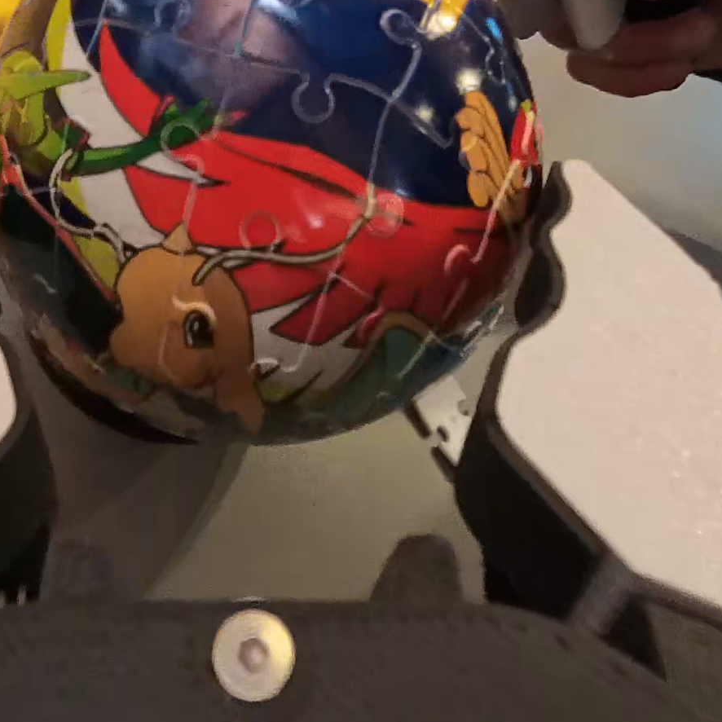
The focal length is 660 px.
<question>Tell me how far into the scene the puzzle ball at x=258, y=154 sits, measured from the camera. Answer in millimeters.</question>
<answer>It's about 90 millimeters away.</answer>
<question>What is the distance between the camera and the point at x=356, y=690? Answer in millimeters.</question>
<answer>55 millimeters or so.</answer>
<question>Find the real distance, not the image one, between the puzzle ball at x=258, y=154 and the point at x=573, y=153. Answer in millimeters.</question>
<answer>Around 350 millimeters.</answer>
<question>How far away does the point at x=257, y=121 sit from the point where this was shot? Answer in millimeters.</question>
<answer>The camera is 89 millimeters from the point at x=257, y=121.</answer>
